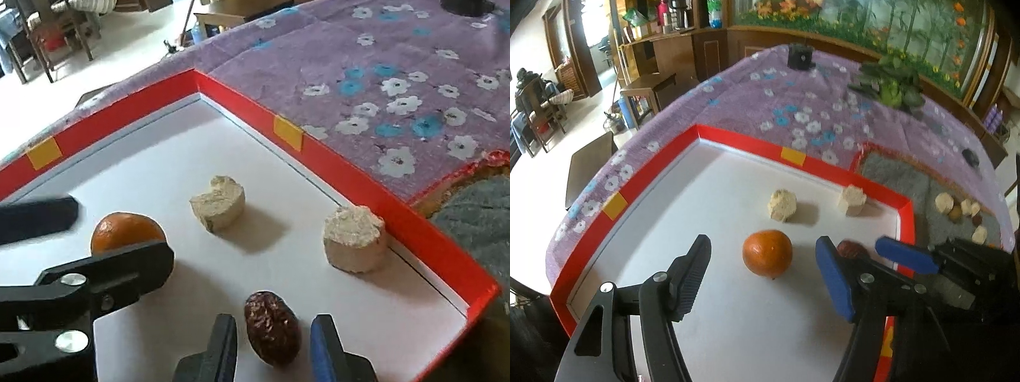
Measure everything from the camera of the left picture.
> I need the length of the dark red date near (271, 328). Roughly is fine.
30 mm
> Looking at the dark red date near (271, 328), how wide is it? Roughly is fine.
19 mm
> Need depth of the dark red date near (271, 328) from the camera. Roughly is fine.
126 mm
